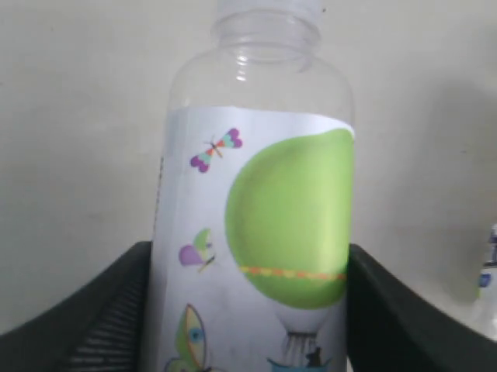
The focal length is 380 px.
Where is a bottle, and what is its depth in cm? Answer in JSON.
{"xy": [247, 294], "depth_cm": 9.2}
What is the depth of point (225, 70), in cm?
11.1
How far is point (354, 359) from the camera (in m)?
0.101
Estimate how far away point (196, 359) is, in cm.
8.9
